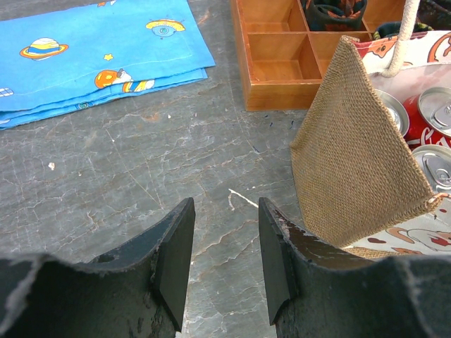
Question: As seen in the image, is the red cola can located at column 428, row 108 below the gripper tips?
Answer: No.

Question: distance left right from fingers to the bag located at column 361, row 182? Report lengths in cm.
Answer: Around 9.9 cm to the right.

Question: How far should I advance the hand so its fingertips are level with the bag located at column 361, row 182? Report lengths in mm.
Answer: It's 39 mm.

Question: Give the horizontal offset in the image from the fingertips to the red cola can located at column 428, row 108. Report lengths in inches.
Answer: 6.5 in to the right to line up with the red cola can located at column 428, row 108.

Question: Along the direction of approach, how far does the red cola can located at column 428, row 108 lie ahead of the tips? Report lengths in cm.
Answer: 9.9 cm ahead.

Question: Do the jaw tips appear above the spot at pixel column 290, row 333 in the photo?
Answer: Yes.

